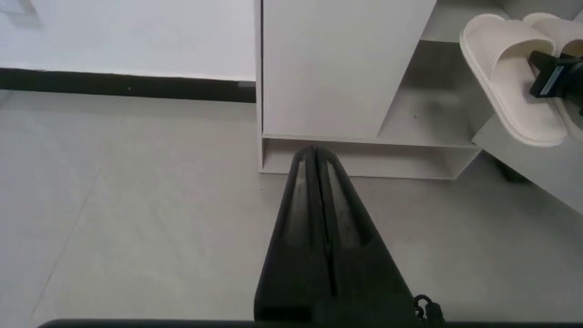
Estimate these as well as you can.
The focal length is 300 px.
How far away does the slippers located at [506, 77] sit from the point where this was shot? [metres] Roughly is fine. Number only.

0.40

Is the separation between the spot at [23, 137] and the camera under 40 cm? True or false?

False.

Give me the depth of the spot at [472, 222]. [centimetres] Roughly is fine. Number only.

74

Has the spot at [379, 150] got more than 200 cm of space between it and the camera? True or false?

False.

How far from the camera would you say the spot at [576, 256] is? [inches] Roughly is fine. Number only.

28

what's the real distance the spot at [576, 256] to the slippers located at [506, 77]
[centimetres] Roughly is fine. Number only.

62

